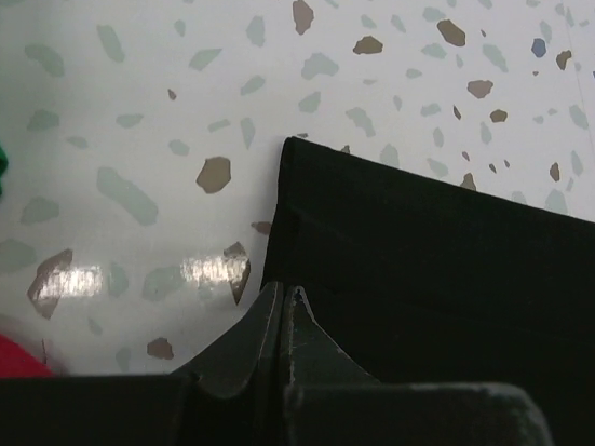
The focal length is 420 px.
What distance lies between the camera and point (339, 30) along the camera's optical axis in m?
0.229

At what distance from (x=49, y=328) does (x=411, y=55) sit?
0.744 feet

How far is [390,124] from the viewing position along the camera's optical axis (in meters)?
0.228

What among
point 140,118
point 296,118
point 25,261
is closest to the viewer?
point 25,261

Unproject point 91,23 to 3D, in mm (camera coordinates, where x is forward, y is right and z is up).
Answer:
(189, -92, 90)

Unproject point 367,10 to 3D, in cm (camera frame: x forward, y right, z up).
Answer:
(23.8, 4.0, 12.1)

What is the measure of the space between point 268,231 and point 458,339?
112mm

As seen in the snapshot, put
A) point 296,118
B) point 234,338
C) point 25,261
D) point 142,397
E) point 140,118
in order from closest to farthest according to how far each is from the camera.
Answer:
point 142,397 < point 234,338 < point 25,261 < point 140,118 < point 296,118

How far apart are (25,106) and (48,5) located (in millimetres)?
48

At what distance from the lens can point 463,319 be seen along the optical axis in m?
0.216

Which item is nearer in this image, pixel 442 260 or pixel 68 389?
pixel 68 389

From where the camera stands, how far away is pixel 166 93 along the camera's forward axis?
7.64 inches

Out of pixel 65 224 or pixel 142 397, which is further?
pixel 65 224

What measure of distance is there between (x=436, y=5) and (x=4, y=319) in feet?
0.905

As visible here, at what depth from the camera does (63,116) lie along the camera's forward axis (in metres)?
0.179

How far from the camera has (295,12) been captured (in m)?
0.223

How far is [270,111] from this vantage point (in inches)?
8.19

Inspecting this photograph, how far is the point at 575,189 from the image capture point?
10.34 inches

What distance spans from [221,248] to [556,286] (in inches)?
7.55

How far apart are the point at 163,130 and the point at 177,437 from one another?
0.571ft

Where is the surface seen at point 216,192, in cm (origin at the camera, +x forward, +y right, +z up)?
(19.3, -3.7, 1.4)

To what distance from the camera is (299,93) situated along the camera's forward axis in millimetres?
215

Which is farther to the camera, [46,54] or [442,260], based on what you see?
[442,260]
